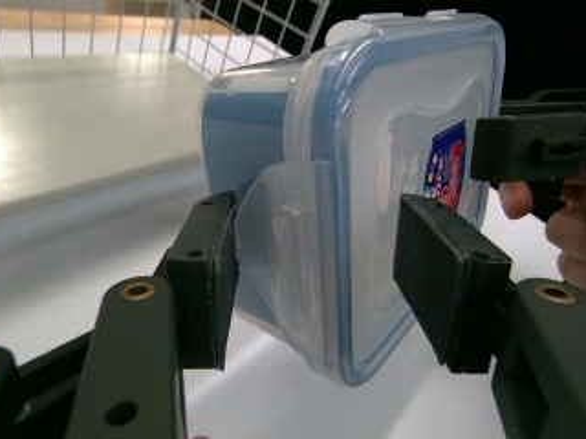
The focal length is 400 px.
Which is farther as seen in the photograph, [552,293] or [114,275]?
[114,275]

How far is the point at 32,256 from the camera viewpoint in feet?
0.648

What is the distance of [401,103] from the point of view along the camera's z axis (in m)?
0.108

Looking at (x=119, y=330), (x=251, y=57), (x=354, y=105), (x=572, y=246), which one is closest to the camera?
(x=119, y=330)

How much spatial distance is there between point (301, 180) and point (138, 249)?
6.43 inches

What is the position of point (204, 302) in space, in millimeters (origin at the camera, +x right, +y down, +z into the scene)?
(-17, 16, 76)

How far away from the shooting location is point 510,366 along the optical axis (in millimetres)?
69

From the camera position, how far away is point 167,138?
11.55 inches

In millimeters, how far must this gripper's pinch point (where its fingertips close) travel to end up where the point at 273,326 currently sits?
33

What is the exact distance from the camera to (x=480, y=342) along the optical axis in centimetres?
7.6

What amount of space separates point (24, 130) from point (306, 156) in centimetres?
23.5

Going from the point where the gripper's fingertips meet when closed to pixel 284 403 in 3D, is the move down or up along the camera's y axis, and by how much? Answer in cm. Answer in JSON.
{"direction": "down", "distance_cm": 8.1}

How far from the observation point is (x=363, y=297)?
0.109 metres

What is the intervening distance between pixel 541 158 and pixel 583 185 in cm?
7.8

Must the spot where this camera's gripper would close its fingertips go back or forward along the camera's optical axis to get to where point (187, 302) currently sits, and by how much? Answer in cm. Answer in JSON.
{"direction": "back", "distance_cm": 3.8}

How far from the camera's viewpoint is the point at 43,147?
0.783 feet

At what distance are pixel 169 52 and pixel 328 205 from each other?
1.297ft

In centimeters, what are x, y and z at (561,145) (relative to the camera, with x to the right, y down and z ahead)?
(9.8, -2.7, 14.8)

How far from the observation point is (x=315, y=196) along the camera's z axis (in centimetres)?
9.3

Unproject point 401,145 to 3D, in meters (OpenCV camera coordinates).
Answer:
(0.032, -0.022, 0.117)

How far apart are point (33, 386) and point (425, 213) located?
0.267ft

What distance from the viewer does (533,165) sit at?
5.90 inches

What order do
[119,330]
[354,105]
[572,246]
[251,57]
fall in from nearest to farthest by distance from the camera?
1. [119,330]
2. [354,105]
3. [572,246]
4. [251,57]

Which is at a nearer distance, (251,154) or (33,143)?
(251,154)

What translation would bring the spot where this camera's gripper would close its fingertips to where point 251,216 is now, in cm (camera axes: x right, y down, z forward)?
(-1.6, -0.8, -1.0)

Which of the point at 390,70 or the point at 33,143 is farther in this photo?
the point at 33,143

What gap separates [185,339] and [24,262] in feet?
0.534
